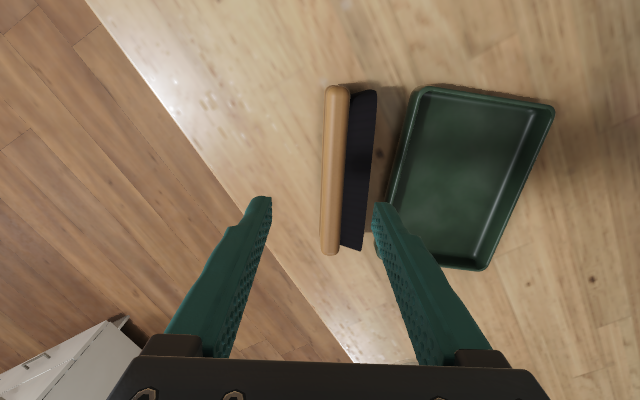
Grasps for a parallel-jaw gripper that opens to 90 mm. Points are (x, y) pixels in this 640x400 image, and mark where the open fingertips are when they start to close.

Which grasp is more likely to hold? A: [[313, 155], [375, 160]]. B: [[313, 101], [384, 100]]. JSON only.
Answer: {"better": "A", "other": "off_balance"}

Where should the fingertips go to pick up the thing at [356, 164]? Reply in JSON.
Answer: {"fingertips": [[311, 169], [376, 171]]}

